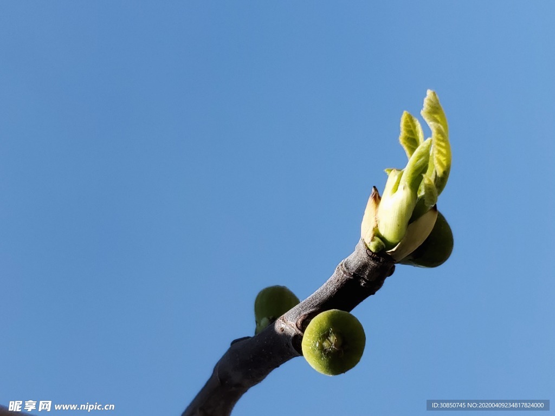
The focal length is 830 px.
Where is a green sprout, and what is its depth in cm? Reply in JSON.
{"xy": [411, 186], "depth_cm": 21.6}
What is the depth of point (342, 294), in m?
0.232
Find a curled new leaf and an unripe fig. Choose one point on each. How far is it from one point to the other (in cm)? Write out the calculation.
Curled new leaf: pixel (438, 141), depth ≈ 20.9 cm
Unripe fig: pixel (333, 342), depth ≈ 22.0 cm
Offset in the image plane ≈ 5.8 cm
Depth offset = 22.0 − 20.9 = 1.1 cm
Total distance = √(offset in the image plane² + depth offset²) = √(5.8² + 1.1²) = 5.9 cm
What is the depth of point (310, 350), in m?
0.225
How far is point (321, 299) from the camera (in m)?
0.234
